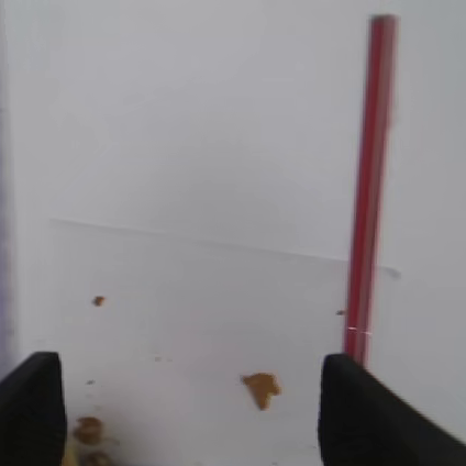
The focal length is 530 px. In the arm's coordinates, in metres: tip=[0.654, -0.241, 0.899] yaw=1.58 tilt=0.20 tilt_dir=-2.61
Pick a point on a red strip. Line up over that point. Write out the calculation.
Red strip: at (381, 48)
Spot straight below the gripper: (218, 263)
Gap right in the picture ~ 0.065 m
Gap up in the picture ~ 0.092 m
Picture right, in the arm's axes = (cos(yaw), sin(yaw)) = (cos(1.58), sin(1.58)) = (-0.009, 1.000)
Picture up, in the arm's axes = (-sin(yaw), cos(yaw)) = (-1.000, -0.009)
Move = gap right * picture right + gap up * picture up = 0.065 * (-0.009, 1.000) + 0.092 * (-1.000, -0.009) = (-0.093, 0.064) m
Goal = tip + move = (0.654, -0.241) + (-0.093, 0.064) = (0.561, -0.177) m
Distance to move = sqrt((-0.093)**2 + 0.064**2) = 0.113 m
Lined up already (within 0.02 m)? 0.113 >= 0.02, so no
